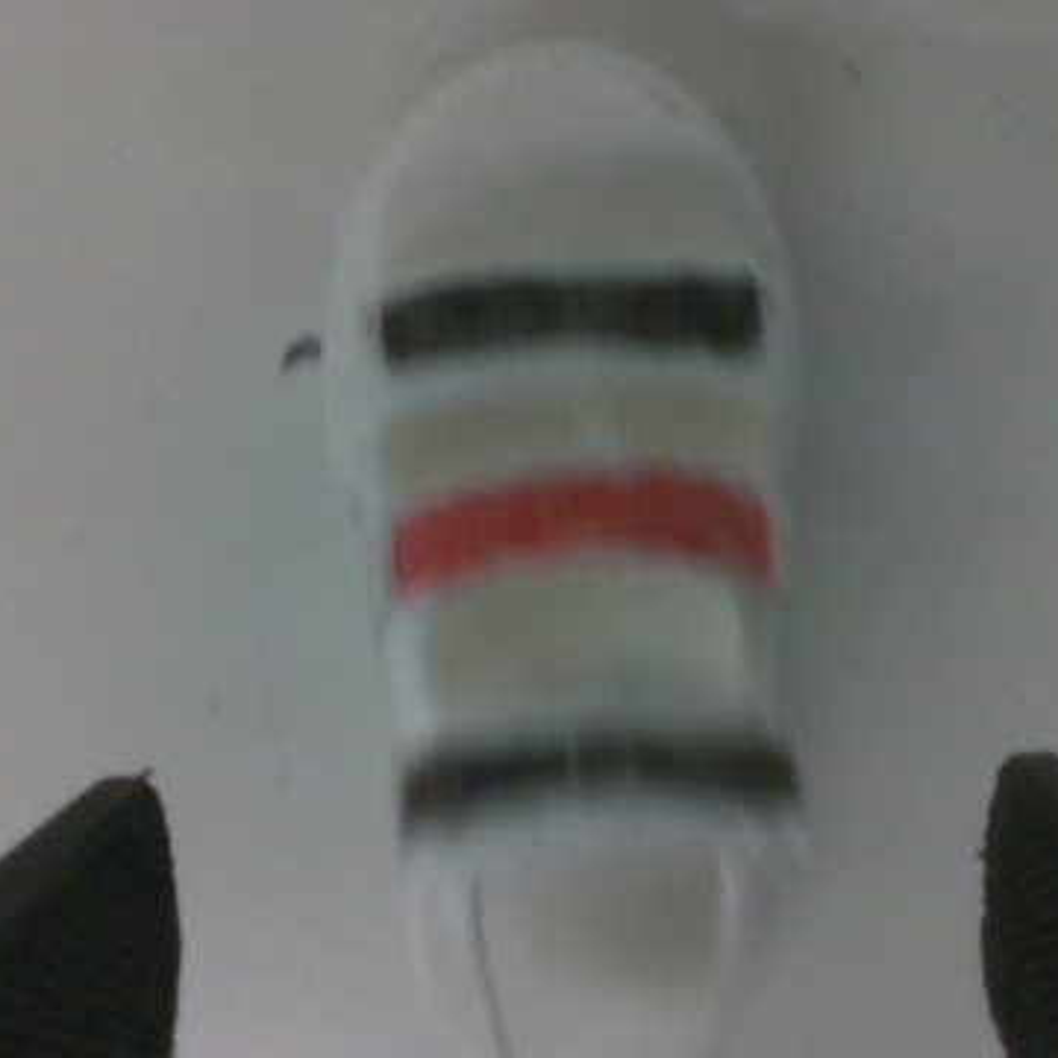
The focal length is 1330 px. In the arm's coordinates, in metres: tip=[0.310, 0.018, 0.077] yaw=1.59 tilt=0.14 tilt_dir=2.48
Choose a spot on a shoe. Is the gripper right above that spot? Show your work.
Shoe: pixel (577, 530)
Going straight down, the gripper lands at: (549, 764)
Error right in the picture ~ 0.004 m
Error up in the picture ~ 0.024 m
Picture right, in the arm's axes = (cos(yaw), sin(yaw)) = (cos(1.59), sin(1.59)) = (-0.019, 1.000)
Picture up, in the arm's axes = (-sin(yaw), cos(yaw)) = (-1.000, -0.019)
Move = error right * picture right + error up * picture up = 0.004 * (-0.019, 1.000) + 0.024 * (-1.000, -0.019) = (-0.024, 0.004) m
Goal = tip + move = (0.310, 0.018) + (-0.024, 0.004) = (0.286, 0.022) m
Length of the move = sqrt((-0.024)**2 + 0.004**2) = 0.024 m
Lined up (within 0.02 m)? 0.024 >= 0.02, so no
